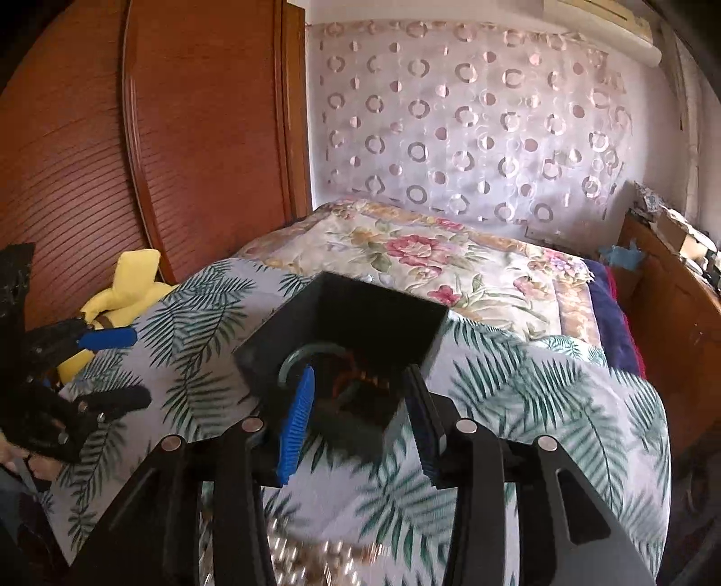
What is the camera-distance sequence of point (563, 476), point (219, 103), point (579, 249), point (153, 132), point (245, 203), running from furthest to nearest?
point (579, 249) → point (245, 203) → point (219, 103) → point (153, 132) → point (563, 476)

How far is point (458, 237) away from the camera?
114.9 centimetres

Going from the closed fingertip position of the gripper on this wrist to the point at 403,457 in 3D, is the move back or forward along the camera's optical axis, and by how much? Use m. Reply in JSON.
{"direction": "forward", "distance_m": 0.048}

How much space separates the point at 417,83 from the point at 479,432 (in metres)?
2.06

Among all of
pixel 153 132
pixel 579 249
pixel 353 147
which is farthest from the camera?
pixel 353 147

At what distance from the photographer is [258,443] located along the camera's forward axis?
0.229 feet

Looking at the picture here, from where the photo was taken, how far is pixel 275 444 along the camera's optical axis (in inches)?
2.77

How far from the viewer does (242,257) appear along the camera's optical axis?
2.933 ft

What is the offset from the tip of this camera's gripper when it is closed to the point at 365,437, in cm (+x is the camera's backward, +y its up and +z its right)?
(-2.1, -4.2, 0.3)

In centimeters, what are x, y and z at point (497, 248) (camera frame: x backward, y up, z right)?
(-107.3, 23.8, 59.5)

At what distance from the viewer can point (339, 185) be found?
83.43 inches

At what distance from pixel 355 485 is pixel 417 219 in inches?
49.51

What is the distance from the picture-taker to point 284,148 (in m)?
1.11

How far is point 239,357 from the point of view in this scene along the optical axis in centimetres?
18.5

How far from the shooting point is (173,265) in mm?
797

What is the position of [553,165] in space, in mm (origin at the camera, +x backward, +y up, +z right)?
(-1315, 906, 1266)

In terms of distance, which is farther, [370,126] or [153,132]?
[370,126]

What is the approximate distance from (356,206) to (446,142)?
0.90 meters

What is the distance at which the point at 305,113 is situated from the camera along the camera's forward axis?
1800 millimetres

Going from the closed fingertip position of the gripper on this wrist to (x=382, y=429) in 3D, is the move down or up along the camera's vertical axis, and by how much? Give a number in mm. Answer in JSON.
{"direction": "down", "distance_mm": 32}

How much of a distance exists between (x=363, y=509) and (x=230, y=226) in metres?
1.10

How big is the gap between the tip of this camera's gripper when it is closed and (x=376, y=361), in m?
0.12

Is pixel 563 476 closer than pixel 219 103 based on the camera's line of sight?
Yes

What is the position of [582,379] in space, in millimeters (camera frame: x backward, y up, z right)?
(-209, -77, 230)

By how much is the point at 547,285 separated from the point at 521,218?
3.425ft

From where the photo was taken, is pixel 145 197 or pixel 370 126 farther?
pixel 370 126

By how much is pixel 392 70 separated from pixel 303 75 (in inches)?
27.61
